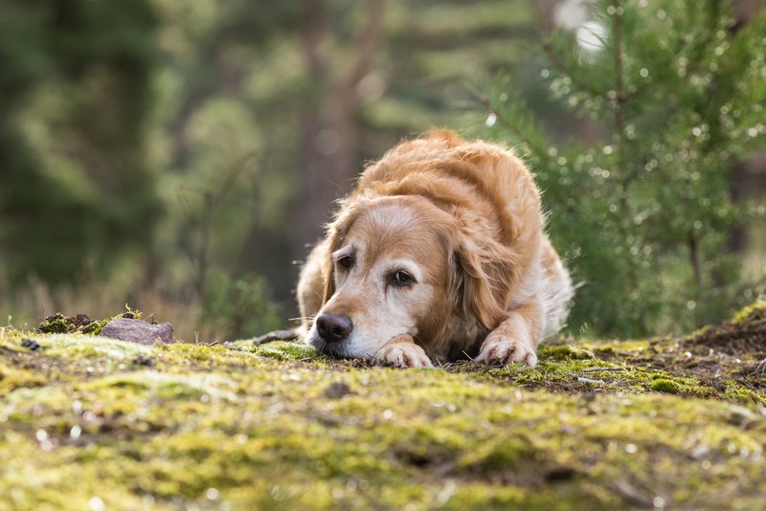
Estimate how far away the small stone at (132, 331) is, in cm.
341.0
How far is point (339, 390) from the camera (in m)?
2.453
